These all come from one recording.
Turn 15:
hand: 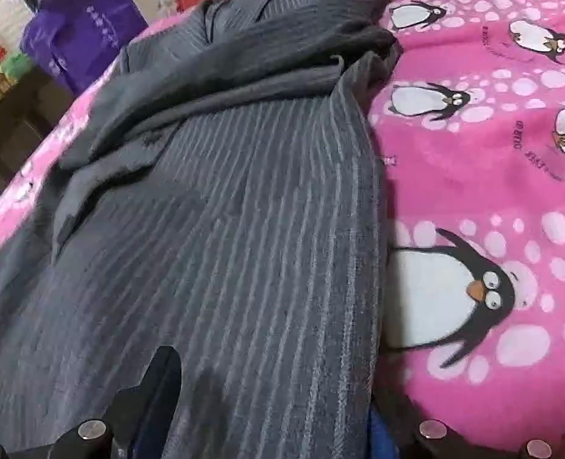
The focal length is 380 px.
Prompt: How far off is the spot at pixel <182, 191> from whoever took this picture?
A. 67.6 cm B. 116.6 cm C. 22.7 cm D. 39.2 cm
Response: C

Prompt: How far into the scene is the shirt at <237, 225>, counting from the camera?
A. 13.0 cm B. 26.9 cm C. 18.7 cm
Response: C

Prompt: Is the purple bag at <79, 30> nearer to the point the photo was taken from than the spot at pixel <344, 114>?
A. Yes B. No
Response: B

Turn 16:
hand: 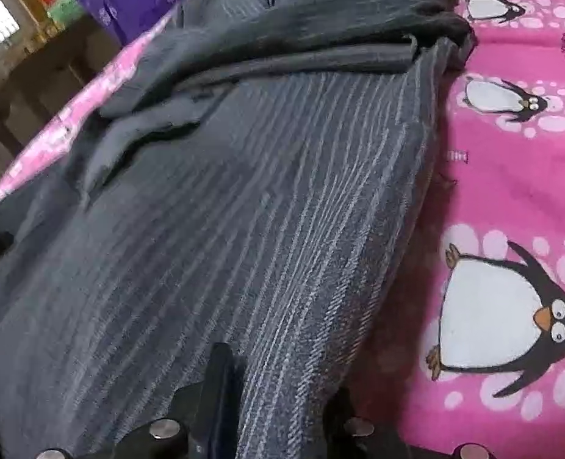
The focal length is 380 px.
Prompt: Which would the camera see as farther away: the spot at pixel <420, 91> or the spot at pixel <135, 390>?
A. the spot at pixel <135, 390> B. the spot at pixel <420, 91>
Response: B

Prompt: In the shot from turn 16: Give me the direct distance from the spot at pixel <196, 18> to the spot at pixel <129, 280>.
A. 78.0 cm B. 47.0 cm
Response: B

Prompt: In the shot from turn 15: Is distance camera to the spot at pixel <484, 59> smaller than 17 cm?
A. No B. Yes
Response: A

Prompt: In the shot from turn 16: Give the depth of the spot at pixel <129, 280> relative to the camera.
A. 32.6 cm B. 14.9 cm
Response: B

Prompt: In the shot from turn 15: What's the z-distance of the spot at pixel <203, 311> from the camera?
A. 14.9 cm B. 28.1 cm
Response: A

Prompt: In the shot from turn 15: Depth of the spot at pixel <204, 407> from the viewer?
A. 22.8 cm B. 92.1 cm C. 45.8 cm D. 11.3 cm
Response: D

